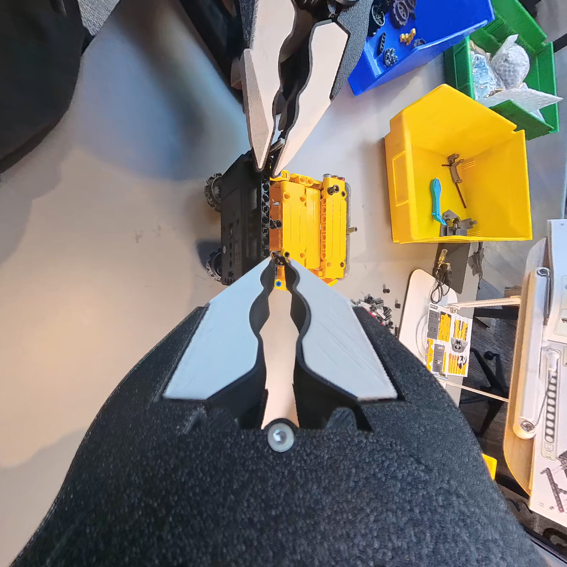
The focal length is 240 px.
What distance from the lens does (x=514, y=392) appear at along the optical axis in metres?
0.298

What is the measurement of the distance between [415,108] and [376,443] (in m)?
0.465

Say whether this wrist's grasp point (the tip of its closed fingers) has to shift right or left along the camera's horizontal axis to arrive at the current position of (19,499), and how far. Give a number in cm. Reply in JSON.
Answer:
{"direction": "left", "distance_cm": 21.0}

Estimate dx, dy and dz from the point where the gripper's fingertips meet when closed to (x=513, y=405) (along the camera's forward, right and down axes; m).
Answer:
(0.141, 0.284, 0.165)

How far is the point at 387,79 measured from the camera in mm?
378

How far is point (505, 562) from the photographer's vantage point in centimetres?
3.7

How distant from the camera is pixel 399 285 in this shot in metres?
0.425

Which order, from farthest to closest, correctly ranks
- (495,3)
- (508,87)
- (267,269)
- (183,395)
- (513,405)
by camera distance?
1. (508,87)
2. (495,3)
3. (513,405)
4. (267,269)
5. (183,395)

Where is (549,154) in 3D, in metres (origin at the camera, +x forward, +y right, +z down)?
(2.947, 3.294, -1.597)

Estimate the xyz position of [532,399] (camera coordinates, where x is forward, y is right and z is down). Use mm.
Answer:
(273, 286, 133)

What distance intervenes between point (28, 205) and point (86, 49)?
15.6cm

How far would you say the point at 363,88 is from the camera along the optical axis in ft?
1.183

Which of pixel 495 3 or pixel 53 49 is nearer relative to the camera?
pixel 53 49

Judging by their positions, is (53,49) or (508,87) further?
(508,87)

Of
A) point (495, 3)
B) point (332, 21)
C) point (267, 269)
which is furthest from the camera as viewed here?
point (495, 3)

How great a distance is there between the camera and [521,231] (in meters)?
0.465

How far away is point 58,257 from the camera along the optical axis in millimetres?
206

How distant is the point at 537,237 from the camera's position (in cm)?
264.2

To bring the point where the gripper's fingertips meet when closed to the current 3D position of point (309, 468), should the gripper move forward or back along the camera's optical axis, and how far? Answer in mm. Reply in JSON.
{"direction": "back", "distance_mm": 106}

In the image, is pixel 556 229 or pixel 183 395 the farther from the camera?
pixel 556 229

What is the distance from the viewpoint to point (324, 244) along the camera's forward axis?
20.8 centimetres

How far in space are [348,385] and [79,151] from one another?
292 mm

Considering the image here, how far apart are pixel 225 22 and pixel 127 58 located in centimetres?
11.6

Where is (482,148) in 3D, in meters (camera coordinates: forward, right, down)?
(0.493, 0.414, -0.280)

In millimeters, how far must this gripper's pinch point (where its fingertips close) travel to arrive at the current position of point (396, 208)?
324

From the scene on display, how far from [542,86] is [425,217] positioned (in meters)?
0.512

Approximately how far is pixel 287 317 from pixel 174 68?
30.8cm
